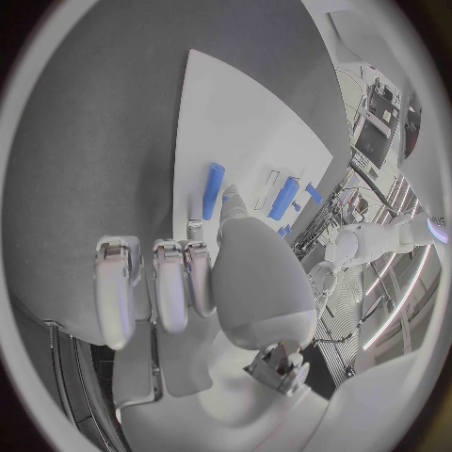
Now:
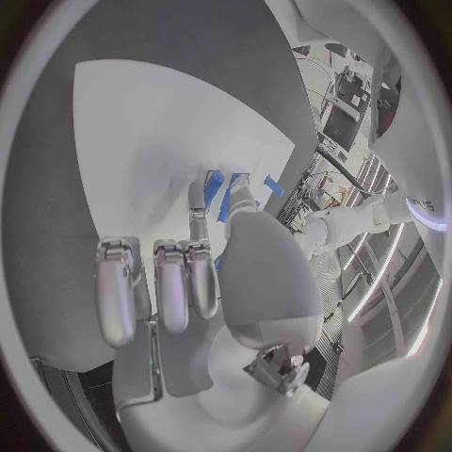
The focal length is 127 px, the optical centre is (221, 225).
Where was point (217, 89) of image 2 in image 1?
[285, 102]
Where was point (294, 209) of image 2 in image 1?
[323, 222]
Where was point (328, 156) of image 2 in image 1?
[360, 172]
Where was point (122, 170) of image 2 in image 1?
[209, 151]
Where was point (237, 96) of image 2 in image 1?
[297, 110]
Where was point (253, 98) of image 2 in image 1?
[307, 112]
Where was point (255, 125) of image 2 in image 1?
[306, 136]
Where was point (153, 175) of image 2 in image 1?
[231, 162]
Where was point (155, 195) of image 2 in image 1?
[228, 180]
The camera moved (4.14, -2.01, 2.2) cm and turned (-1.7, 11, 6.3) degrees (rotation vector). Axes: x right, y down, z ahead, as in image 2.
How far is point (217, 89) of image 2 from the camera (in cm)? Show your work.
Same point in image 1: (285, 102)
Lens distortion: too large to triangulate
Depth ≈ 9.2 cm
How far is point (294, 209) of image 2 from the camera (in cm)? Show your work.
Same point in image 1: (323, 222)
Lens distortion: too large to triangulate
Depth ≈ 74.7 cm
